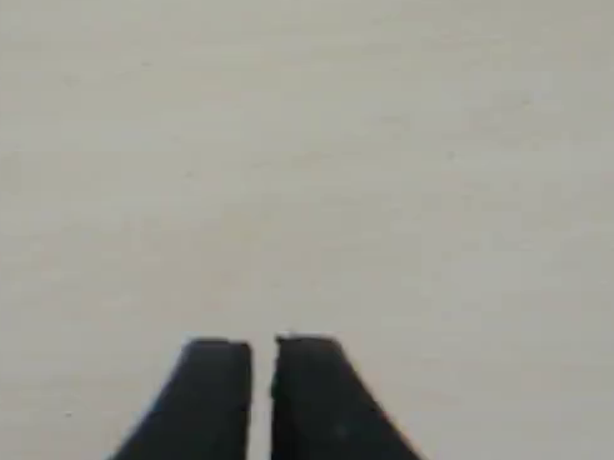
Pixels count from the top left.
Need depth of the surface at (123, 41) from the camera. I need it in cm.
Somewhere near 55.9 centimeters.
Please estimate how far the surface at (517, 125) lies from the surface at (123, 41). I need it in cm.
The distance is about 20.5 centimeters.
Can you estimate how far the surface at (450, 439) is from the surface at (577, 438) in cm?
That's roughly 3.6 centimeters.
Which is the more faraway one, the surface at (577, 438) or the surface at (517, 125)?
Farther: the surface at (517, 125)
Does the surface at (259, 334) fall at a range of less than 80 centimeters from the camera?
Yes.
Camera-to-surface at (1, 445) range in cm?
The depth is 34.5 centimeters.
